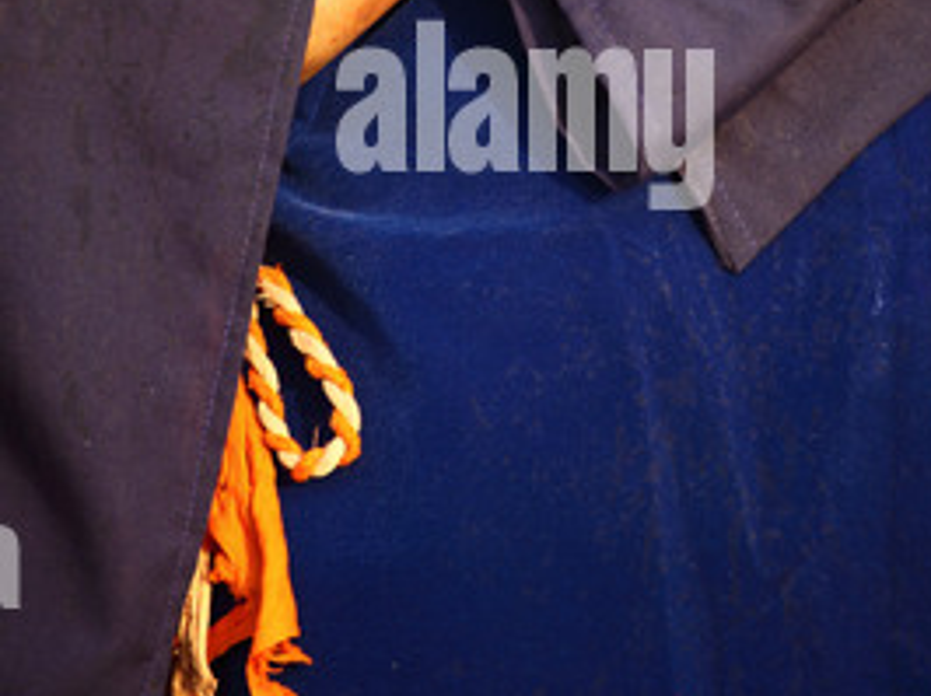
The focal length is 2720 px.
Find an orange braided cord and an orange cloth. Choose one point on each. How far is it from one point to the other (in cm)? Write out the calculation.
Orange braided cord: at (316, 368), depth ≈ 106.9 cm
Orange cloth: at (257, 585), depth ≈ 104.7 cm
Gap in the image plane ≈ 8.5 cm
Depth gap = 106.9 - 104.7 = 2.2 cm
Straight-line distance = √(gap in the image plane² + depth gap²) = √(8.5² + 2.2²) = 8.8 cm
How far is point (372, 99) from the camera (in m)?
1.11
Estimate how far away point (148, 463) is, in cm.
100.0
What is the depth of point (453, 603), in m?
1.06
